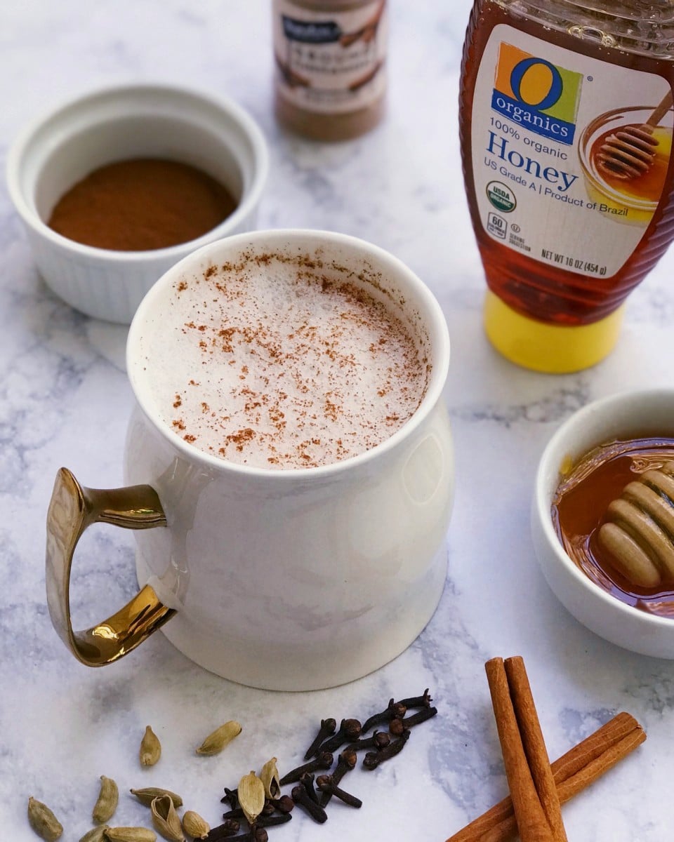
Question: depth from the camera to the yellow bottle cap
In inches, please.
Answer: approximately 22.1 inches

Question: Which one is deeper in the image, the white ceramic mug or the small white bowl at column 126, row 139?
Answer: the small white bowl

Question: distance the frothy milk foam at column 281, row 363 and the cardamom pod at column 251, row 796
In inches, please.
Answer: approximately 4.7 inches

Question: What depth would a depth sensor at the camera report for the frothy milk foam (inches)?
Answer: approximately 18.6 inches

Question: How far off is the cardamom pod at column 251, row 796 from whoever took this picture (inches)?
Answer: approximately 18.3 inches

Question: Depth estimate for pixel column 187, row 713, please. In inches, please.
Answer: approximately 19.2 inches

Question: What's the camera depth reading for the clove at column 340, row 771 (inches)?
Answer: approximately 18.7 inches

